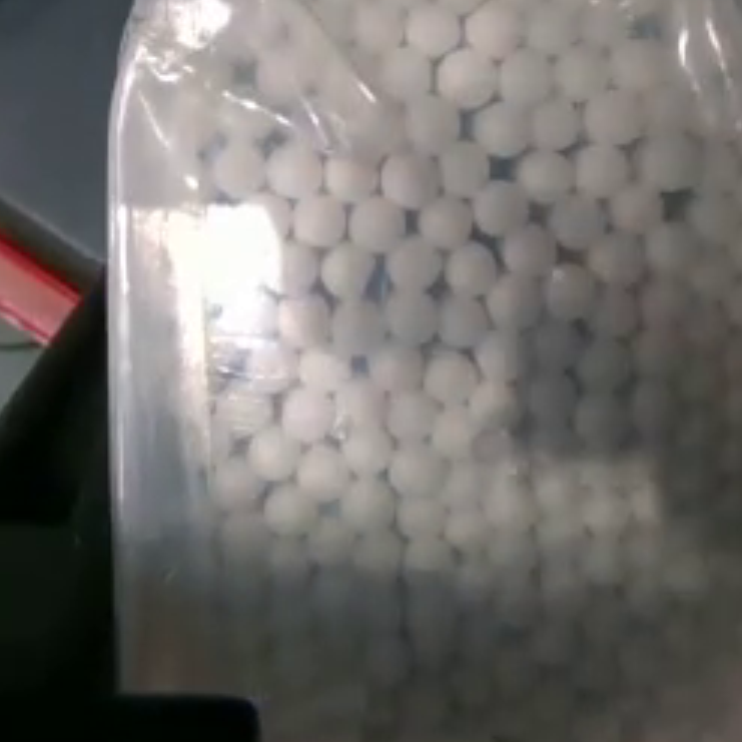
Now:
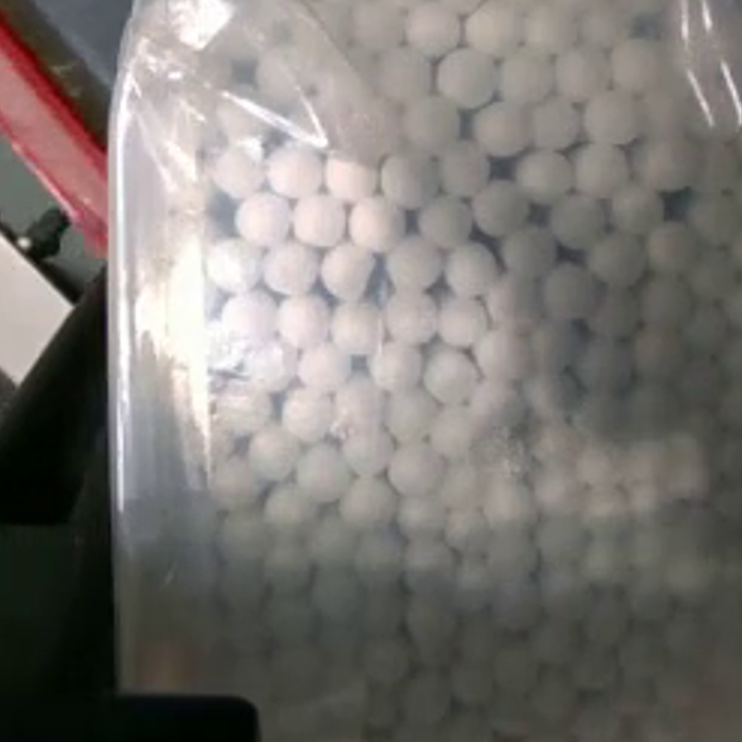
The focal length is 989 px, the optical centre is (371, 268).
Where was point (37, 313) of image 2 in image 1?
hidden
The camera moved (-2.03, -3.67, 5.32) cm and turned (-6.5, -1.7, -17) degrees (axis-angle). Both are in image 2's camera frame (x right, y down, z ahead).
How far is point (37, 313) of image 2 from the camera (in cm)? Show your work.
In image 1: hidden, so can't triangulate
Depth ≈ 92.4 cm
